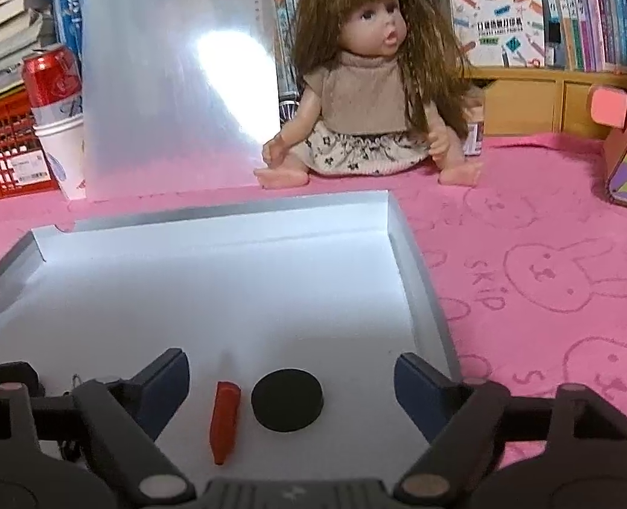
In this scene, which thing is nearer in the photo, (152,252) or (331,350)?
(331,350)

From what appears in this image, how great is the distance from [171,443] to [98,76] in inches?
16.53

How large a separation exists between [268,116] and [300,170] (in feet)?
0.233

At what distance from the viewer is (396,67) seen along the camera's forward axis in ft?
1.324

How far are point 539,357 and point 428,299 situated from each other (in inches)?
2.84

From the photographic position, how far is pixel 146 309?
0.894ft

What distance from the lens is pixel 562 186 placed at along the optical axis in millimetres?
385

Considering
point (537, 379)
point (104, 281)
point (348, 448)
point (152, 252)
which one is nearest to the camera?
point (348, 448)

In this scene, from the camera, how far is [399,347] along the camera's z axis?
0.228 meters

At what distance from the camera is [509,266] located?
286 mm

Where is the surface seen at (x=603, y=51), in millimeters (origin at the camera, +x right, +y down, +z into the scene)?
(380, -261, 453)

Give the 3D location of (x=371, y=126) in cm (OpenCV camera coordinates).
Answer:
(5.8, -12.5, 42.9)

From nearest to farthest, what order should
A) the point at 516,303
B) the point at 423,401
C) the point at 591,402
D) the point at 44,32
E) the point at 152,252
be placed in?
the point at 591,402 < the point at 423,401 < the point at 516,303 < the point at 152,252 < the point at 44,32

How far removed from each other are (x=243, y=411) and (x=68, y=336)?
5.36 inches

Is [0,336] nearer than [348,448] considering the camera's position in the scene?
No

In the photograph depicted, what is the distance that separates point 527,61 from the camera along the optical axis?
45.6 cm

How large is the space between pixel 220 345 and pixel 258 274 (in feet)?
0.222

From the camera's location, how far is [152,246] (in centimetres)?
33.0

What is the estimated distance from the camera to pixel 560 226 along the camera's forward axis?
324 millimetres

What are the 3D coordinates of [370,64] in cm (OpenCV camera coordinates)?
(5.5, -18.0, 39.9)

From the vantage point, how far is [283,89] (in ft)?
1.505

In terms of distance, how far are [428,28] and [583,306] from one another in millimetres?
297

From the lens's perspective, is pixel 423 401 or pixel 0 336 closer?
pixel 423 401
